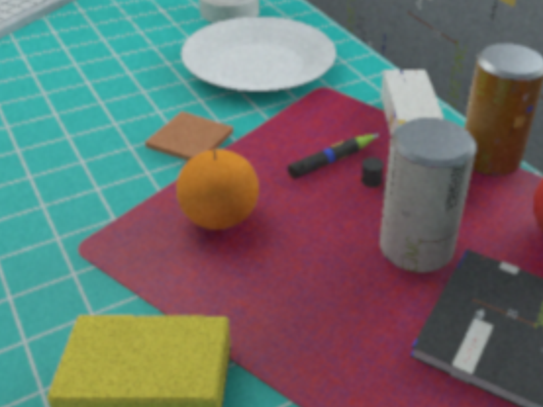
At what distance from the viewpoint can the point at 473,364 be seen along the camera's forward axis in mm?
475

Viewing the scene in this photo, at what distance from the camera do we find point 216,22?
923 millimetres

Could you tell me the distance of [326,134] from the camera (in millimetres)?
721

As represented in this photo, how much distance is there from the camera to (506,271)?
543mm

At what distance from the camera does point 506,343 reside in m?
0.488

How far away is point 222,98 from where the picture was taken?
782 millimetres

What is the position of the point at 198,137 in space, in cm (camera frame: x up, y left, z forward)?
(6.9, 7.5, 70.7)

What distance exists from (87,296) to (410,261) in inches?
10.41

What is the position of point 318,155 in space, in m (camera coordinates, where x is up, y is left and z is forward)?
(0.048, -0.048, 0.664)

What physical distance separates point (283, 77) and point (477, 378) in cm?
46.1

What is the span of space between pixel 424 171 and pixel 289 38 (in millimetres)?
445

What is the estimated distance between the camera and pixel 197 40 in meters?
0.852

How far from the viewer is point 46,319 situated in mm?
543
